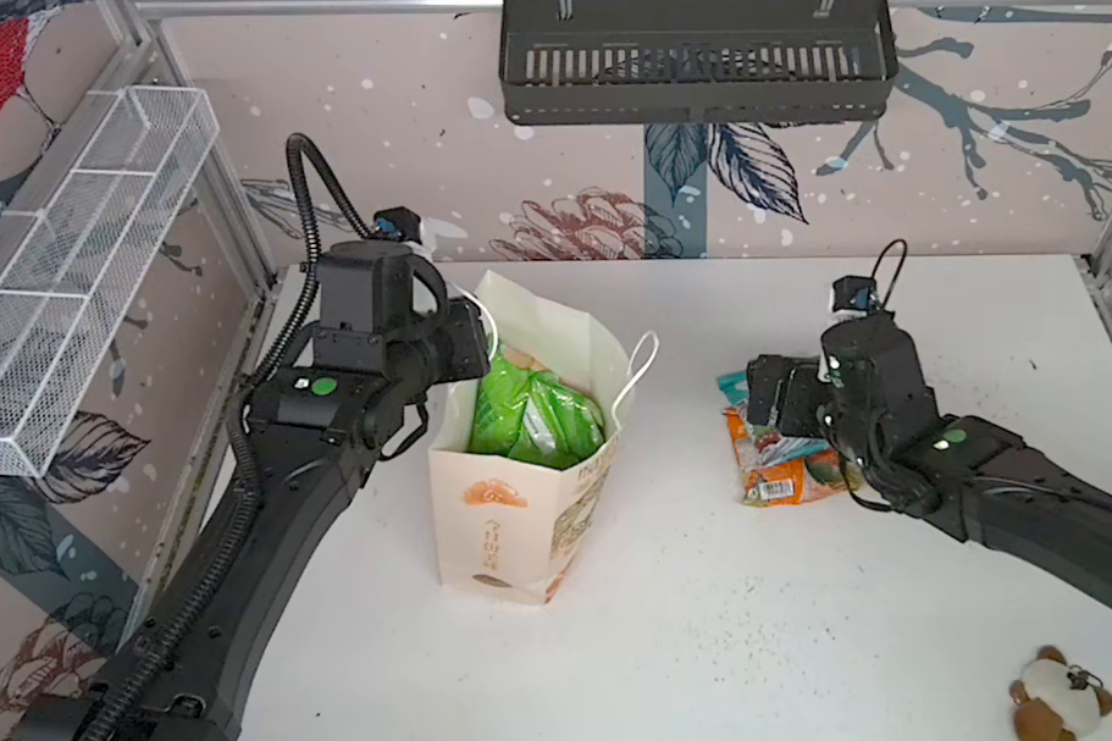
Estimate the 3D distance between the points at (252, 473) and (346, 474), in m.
0.054
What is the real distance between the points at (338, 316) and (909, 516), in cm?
42.2
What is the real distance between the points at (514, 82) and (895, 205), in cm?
55.6
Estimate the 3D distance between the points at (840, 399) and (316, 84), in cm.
74.3
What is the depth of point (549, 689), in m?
0.877
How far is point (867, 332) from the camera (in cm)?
67.0
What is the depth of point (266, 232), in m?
1.218
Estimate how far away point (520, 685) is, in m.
0.876
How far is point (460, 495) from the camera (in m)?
0.765
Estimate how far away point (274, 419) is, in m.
0.550
